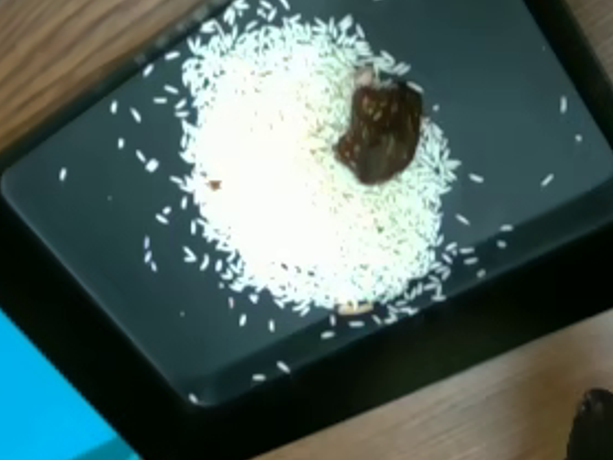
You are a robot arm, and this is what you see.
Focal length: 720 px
How wide does the black tray @ (130, 324) measure (millimeters)? It's about 193 mm across.
Measure longest side of the black tray @ (130, 324). [millimeters] Maybe 274 mm.
I want to know how far the black tray @ (130, 324) is from the camera. [millimeters] I'd say 373 mm.
